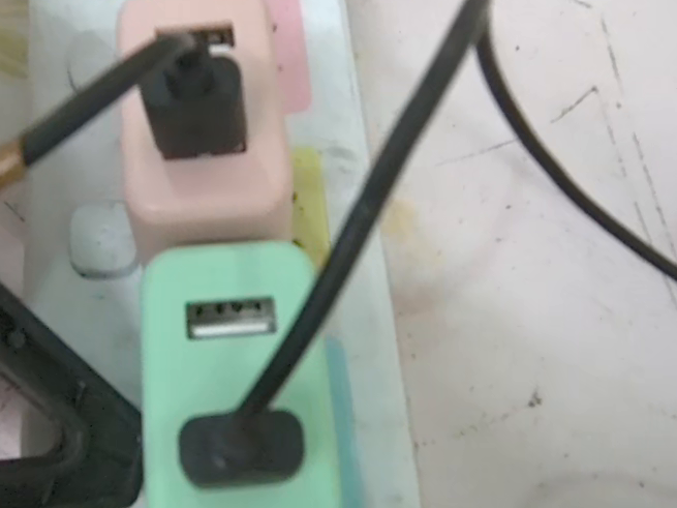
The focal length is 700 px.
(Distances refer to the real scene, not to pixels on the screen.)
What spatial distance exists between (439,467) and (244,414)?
0.308 ft

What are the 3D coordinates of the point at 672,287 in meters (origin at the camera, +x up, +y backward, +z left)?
(-0.008, -0.190, -0.083)

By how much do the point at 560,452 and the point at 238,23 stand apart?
119 millimetres

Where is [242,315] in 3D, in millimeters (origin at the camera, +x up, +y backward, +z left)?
(-8, -97, 14)

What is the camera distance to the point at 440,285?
0.182 m

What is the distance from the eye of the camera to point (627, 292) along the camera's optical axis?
188 millimetres

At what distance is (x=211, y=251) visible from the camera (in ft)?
0.325

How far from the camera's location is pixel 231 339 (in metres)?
0.095

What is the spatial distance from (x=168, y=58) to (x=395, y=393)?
84mm

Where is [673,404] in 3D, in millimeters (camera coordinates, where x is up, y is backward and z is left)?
(-34, -180, -79)

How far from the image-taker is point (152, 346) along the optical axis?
0.306 feet

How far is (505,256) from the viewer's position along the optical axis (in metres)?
0.187

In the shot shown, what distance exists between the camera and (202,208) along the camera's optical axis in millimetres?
97

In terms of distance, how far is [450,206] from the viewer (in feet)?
0.622

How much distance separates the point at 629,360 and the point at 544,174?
0.162 feet

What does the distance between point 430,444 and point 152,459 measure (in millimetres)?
94

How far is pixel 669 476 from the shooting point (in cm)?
17.3
